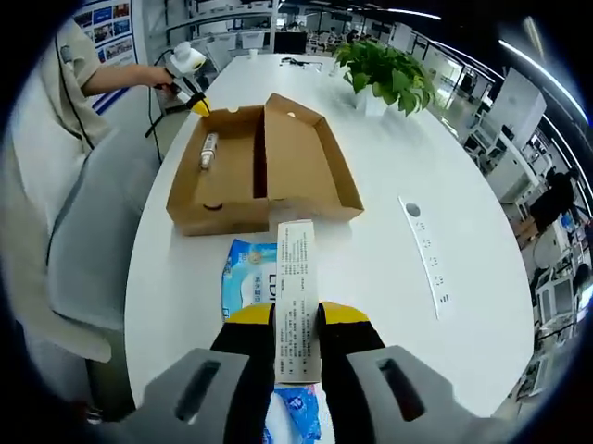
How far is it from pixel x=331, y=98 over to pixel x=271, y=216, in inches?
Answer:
23.9in
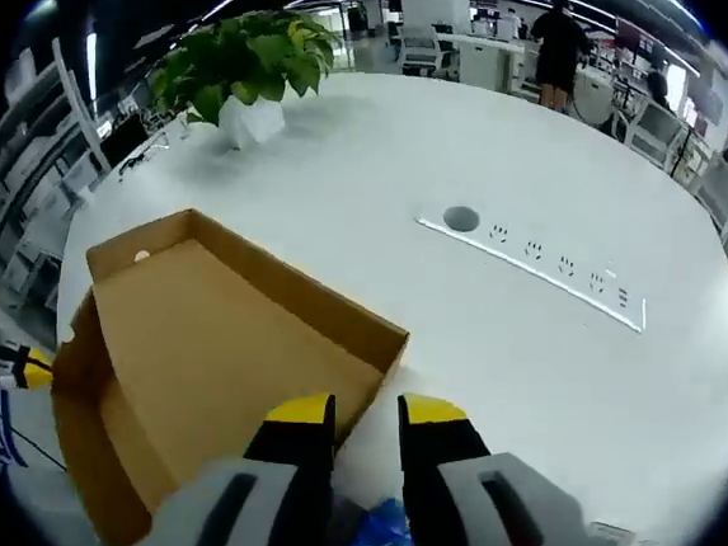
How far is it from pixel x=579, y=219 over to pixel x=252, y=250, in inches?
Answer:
15.0in
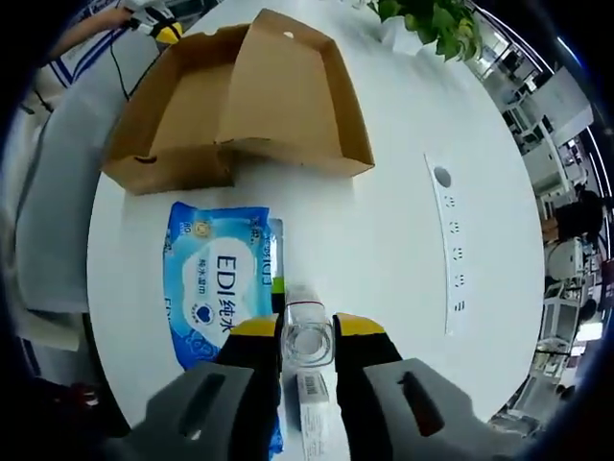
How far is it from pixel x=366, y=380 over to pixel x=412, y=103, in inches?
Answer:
17.4in
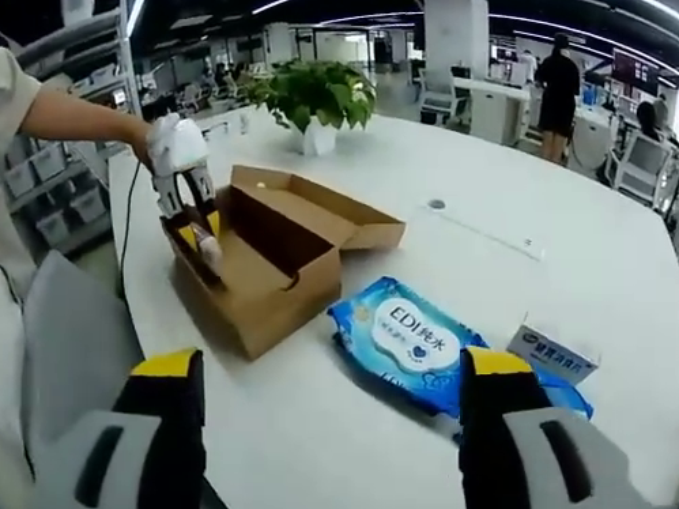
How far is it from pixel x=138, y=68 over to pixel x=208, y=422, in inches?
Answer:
278.4in
